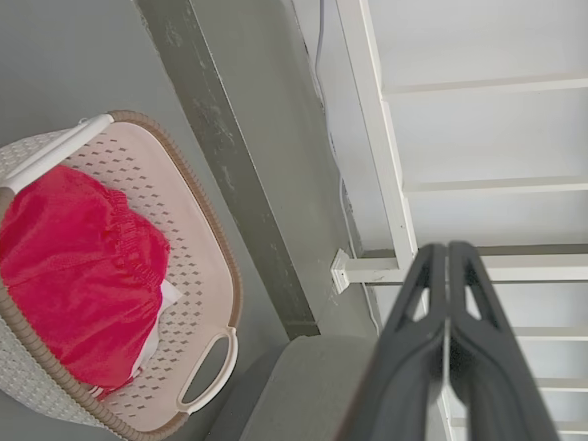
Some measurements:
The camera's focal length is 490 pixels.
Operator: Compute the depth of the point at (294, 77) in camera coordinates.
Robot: 37.9 inches.
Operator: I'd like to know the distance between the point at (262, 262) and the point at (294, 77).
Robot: 13.9 inches.
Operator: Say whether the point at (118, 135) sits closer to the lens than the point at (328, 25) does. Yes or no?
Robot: Yes.
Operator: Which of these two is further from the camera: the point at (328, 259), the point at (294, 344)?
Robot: The point at (328, 259).
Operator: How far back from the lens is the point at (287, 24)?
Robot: 37.2 inches.
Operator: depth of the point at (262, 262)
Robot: 36.5 inches.
